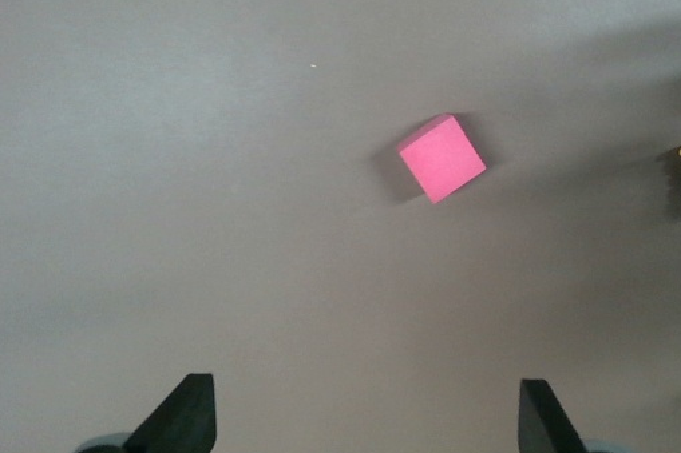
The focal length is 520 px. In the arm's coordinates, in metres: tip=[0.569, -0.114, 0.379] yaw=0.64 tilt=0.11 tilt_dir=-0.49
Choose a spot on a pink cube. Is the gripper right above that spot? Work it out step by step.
Pink cube: at (439, 153)
Spot straight below the gripper: (373, 203)
Gap right in the picture ≈ 0.062 m
Gap up in the picture ≈ 0.056 m
Picture right, in the arm's axes = (cos(yaw), sin(yaw)) = (cos(0.64), sin(0.64)) = (0.802, 0.597)
Picture up, in the arm's axes = (-sin(yaw), cos(yaw)) = (-0.597, 0.802)
Move = gap right · picture right + gap up · picture up = 0.062 · (0.802, 0.597) + 0.056 · (-0.597, 0.802) = (0.016, 0.082) m
Goal = tip + move = (0.569, -0.114) + (0.016, 0.082) = (0.585, -0.032) m
Distance to move = √(0.016² + 0.082²) = 0.084 m
Lined up (within 0.02 m)? 0.084 ≥ 0.02, so no
